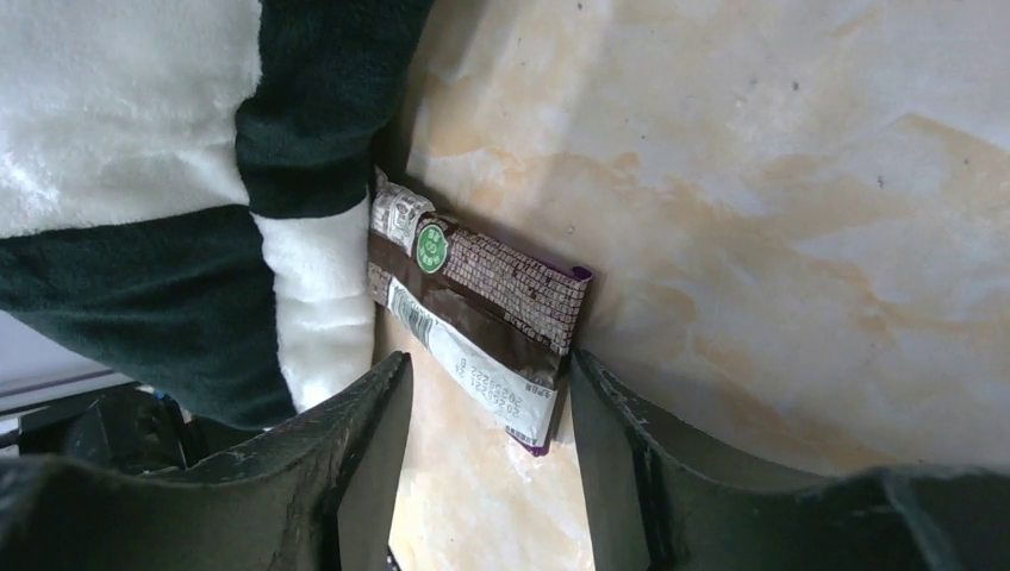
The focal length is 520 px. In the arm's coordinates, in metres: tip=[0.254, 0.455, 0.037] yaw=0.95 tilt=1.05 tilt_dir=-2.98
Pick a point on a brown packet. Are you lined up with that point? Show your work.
Brown packet: at (485, 302)
Where the gripper would land if lowered straight down: (518, 352)
Offset right in the image ≈ -0.014 m
Offset up in the image ≈ 0.013 m
Image right, in the arm's axes = (cos(yaw), sin(yaw)) = (cos(0.95), sin(0.95)) = (0.582, 0.813)
Image up, in the arm's axes = (-sin(yaw), cos(yaw)) = (-0.813, 0.582)
Move = offset right * image right + offset up * image up = -0.014 * (0.582, 0.813) + 0.013 * (-0.813, 0.582) = (-0.019, -0.004) m
New position = tip + move = (0.254, 0.455) + (-0.019, -0.004) = (0.235, 0.451) m
Distance to move = sqrt((-0.019)^2 + (-0.004)^2) = 0.019 m
Lined up (within 0.02 m)? 0.019 < 0.02, so yes
